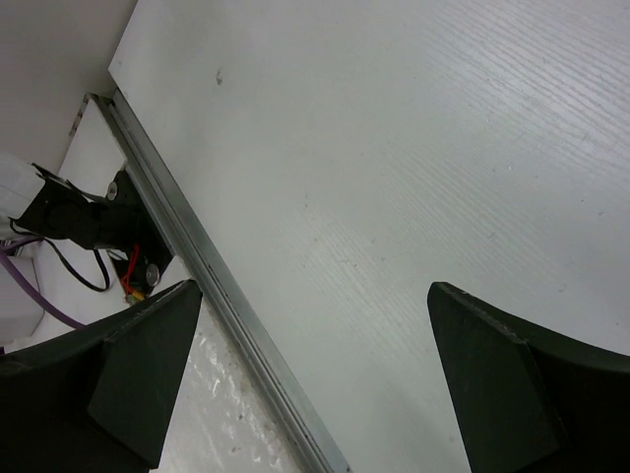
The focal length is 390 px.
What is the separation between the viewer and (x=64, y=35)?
23.42 inches

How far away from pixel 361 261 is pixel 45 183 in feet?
1.155

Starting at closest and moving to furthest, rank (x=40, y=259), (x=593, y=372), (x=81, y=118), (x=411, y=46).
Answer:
1. (x=593, y=372)
2. (x=411, y=46)
3. (x=81, y=118)
4. (x=40, y=259)

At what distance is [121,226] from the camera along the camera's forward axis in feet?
1.642

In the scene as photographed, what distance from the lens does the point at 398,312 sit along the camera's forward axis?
307 mm

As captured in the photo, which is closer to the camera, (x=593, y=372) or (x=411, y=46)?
(x=593, y=372)

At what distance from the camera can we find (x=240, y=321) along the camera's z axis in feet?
1.396

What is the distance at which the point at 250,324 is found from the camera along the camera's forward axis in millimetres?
415

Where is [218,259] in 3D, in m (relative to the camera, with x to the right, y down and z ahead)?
(-0.109, 0.029, 0.452)

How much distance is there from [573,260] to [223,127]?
1.217 ft

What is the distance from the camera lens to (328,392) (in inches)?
13.37

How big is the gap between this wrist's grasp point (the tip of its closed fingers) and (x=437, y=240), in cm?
17.3

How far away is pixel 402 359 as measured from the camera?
302 mm

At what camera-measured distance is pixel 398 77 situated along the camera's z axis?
0.324 metres

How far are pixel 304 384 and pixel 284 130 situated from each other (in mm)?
248

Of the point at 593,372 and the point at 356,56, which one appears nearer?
the point at 593,372

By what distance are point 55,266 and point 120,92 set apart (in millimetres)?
344

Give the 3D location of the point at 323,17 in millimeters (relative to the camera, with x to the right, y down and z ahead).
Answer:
(12, -213, 377)

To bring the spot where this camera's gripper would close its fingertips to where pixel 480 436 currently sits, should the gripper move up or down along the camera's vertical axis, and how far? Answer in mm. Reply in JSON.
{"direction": "down", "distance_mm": 33}

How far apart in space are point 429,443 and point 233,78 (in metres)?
0.416

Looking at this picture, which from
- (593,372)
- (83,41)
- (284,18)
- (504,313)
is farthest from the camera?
(83,41)

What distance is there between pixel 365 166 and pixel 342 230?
59 millimetres

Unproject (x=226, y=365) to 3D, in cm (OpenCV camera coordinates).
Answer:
(-9.1, 14.1, 41.8)

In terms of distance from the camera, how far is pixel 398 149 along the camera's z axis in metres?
0.318

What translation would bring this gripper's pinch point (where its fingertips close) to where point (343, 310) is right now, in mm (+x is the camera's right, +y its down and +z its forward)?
(27, 45, 189)

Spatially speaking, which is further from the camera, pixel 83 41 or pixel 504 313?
pixel 83 41

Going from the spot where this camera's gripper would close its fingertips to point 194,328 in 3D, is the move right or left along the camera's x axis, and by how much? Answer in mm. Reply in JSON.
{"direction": "left", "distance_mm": 44}
